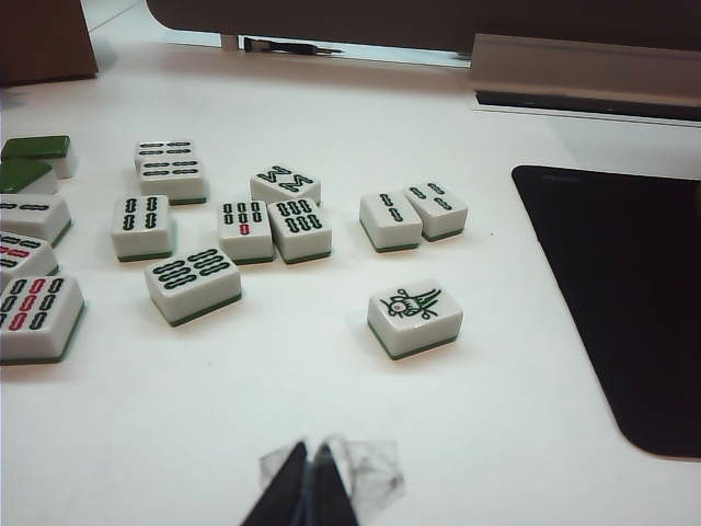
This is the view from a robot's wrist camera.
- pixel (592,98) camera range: 64.9 cm
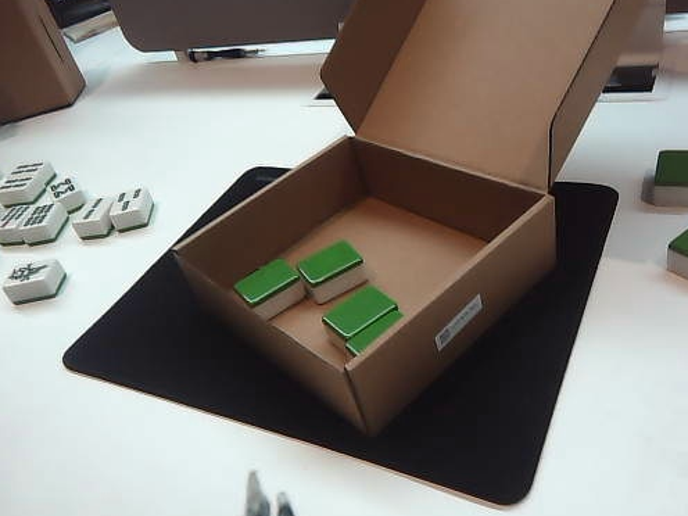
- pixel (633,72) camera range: 63.7 cm
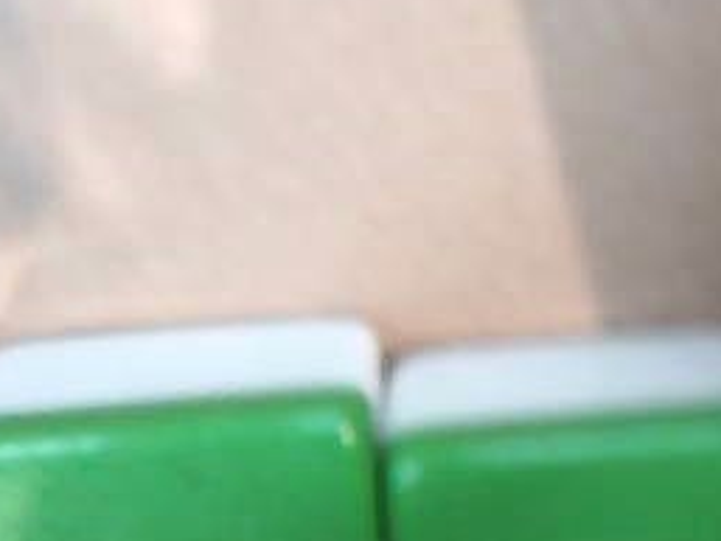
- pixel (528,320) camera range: 11.1 cm
